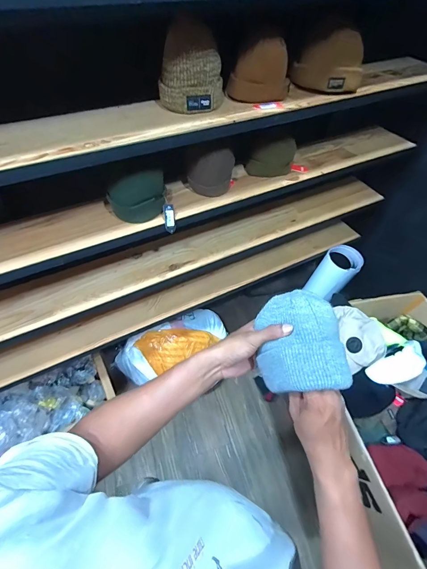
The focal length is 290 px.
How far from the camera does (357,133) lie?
43.21 inches

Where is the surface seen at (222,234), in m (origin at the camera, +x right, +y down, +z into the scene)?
(0.035, -0.190, 1.094)

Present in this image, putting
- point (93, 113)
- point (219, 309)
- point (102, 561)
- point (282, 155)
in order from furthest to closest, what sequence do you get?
point (219, 309) > point (282, 155) > point (93, 113) > point (102, 561)

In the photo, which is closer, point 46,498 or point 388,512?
point 46,498

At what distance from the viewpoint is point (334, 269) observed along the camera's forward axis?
1.33m

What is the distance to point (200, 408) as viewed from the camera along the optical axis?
1498 mm

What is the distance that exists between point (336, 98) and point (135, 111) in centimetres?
49.8

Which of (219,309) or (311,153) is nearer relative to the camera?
(311,153)

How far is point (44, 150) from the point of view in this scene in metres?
0.54

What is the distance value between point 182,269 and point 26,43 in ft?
2.09

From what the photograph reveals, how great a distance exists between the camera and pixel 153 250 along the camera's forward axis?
3.332 feet

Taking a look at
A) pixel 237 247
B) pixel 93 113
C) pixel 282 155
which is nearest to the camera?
pixel 93 113

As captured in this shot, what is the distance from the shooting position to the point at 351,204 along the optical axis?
1.20 metres

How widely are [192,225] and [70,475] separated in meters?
0.88

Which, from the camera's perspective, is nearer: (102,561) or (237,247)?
(102,561)

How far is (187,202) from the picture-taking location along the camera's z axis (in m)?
0.82

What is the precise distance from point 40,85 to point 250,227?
0.75 metres

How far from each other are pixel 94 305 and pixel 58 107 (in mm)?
520

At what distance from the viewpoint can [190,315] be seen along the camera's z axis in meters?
1.47

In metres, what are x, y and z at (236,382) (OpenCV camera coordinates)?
(0.123, 0.525, 1.544)

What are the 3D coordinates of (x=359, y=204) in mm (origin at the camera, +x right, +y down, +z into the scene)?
(620, -338, 1228)

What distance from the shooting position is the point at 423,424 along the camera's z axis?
0.77 metres
